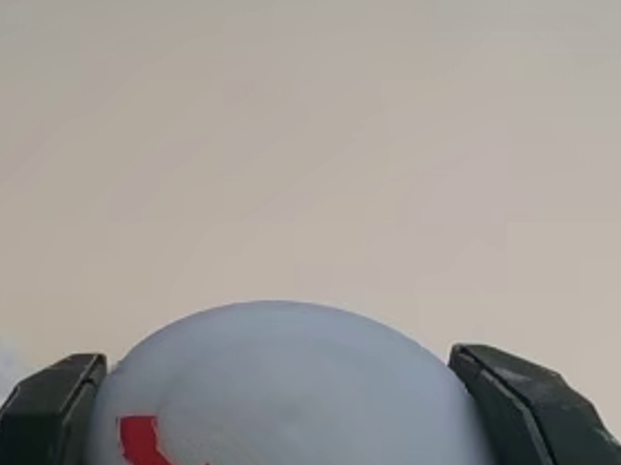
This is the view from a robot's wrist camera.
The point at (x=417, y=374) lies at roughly 11.6 cm from the camera.
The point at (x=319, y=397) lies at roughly 10.9 cm from the camera.
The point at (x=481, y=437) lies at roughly 11.2 cm from the camera.
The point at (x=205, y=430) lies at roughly 10.4 cm from the camera.
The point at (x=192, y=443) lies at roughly 10.3 cm from the camera.
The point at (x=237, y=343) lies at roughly 11.6 cm from the camera.
